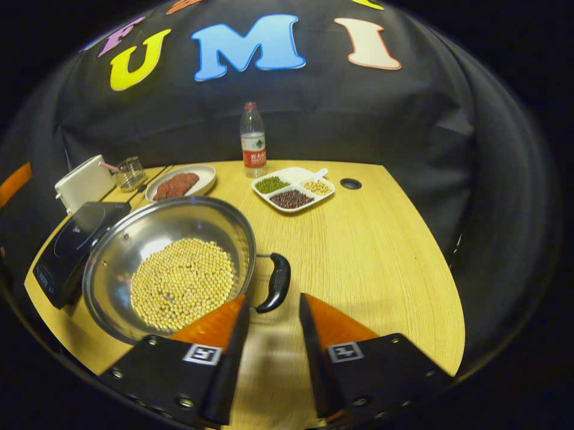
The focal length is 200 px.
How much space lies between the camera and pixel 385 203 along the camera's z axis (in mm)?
368

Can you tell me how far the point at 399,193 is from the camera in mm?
398

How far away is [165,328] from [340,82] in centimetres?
67.8

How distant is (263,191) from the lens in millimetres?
398

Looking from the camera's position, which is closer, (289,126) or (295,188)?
(295,188)

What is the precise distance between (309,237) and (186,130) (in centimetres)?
55.5

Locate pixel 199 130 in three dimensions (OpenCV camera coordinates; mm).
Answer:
(-275, -313, 517)

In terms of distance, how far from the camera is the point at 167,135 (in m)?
0.526

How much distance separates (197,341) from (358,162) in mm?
582

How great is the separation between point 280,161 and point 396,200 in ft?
1.133

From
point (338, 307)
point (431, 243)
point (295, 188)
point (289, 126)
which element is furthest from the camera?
point (289, 126)

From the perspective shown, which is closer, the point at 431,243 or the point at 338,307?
the point at 338,307

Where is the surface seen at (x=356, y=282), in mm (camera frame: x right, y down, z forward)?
(95, 103, 234)

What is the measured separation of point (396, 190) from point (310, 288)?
0.340 m

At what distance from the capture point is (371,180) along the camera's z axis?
0.448 meters

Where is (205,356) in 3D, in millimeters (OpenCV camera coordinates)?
(-35, 72, 58)

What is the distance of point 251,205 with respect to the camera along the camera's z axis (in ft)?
1.255

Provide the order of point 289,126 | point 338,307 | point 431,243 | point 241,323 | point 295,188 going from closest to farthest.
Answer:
point 241,323
point 338,307
point 431,243
point 295,188
point 289,126

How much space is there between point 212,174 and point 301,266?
371mm

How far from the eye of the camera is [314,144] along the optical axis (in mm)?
518

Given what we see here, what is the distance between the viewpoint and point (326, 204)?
37.3cm

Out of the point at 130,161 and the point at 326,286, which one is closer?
the point at 326,286

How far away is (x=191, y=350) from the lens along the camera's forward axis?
59 mm
